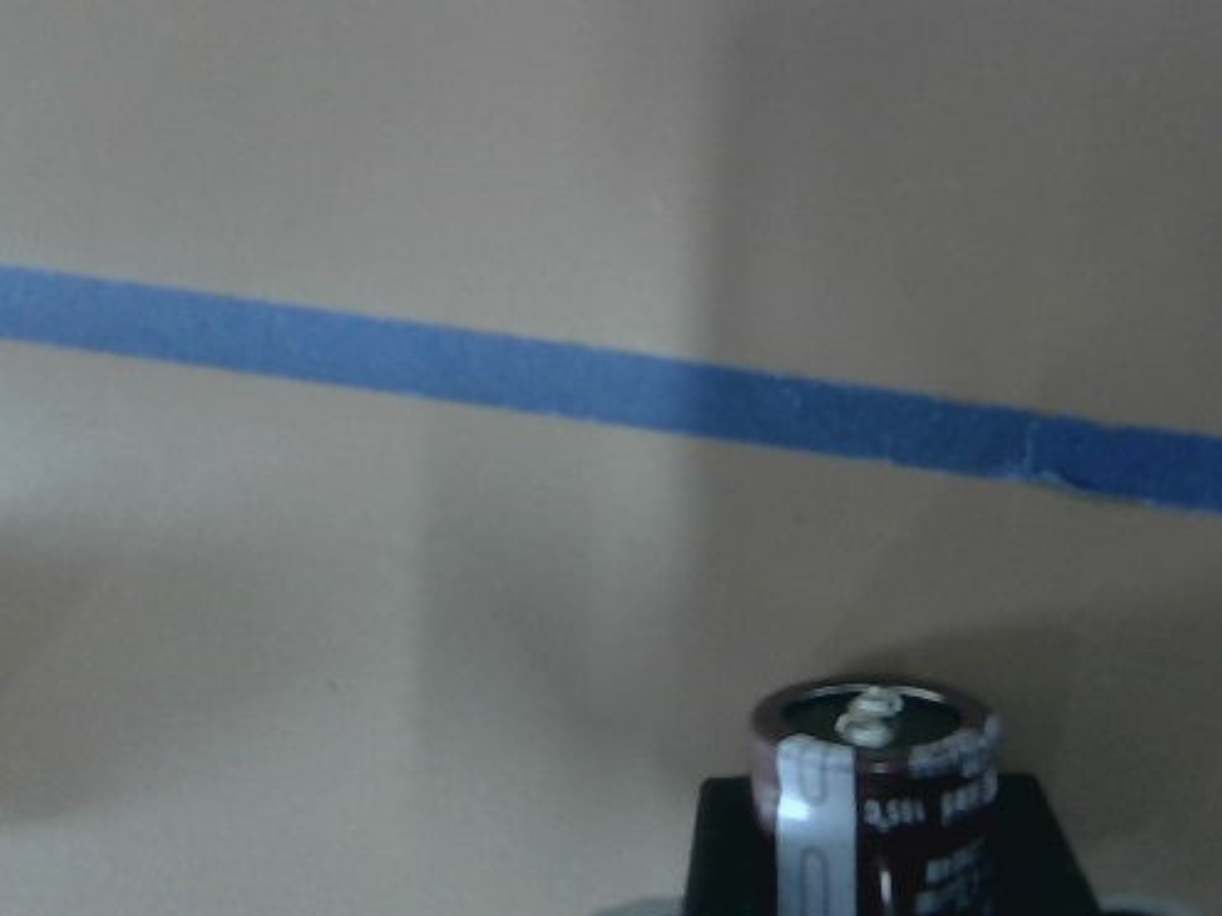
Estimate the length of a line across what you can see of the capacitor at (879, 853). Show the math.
Physical span ≈ 2.7 cm
Edge pixels: (764, 853), (988, 853)
Apparent span = 988 - 764 = 224 px
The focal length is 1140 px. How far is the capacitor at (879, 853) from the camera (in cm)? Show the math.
Distance = focal length · physical span / apparent span = 1140 · 2.7 / 224 = 13.7 cm
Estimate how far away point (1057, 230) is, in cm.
14.6
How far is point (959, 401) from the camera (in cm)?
14.9
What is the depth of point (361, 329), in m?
0.152
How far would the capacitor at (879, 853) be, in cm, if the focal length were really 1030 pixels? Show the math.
Distance = focal length · physical span / apparent span = 1030 · 2.7 / 224 = 12.4 cm
